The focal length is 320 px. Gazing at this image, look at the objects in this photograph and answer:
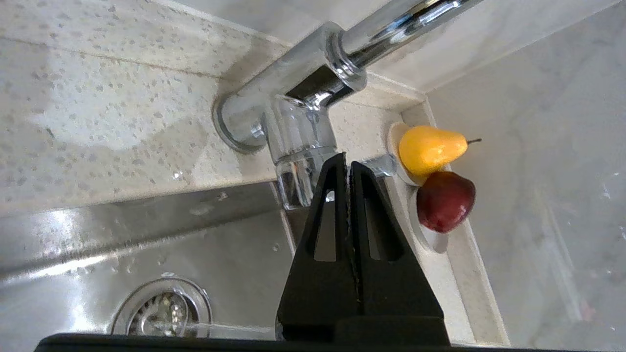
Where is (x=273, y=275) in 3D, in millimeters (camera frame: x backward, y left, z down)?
(-535, 68, 160)

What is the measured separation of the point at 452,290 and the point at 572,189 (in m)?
0.222

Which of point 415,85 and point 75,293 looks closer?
point 75,293

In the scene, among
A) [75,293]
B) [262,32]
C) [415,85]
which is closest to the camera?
[262,32]

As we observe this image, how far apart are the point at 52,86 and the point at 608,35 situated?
586mm

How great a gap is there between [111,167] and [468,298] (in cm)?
52.5

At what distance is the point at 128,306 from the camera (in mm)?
388

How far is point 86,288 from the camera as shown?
360mm

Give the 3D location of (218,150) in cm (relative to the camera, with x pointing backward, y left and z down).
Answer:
(-25.5, 7.6, -2.4)

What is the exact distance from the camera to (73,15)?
0.552 feet

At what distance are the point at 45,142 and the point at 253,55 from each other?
0.495 feet

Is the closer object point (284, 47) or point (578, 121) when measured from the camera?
point (284, 47)

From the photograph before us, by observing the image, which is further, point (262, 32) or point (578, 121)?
point (578, 121)

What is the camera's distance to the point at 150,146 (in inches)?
8.31

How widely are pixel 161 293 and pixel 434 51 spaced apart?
46.6 centimetres

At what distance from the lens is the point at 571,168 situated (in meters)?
0.436

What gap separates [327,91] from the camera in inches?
8.40

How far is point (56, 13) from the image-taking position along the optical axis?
164mm

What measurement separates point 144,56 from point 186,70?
33 millimetres

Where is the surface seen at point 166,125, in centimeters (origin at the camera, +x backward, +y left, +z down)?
(-22.3, 10.4, -3.8)

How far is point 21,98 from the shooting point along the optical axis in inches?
6.55

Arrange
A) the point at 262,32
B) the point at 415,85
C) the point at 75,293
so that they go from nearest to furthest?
1. the point at 262,32
2. the point at 75,293
3. the point at 415,85

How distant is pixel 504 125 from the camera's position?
0.481 metres
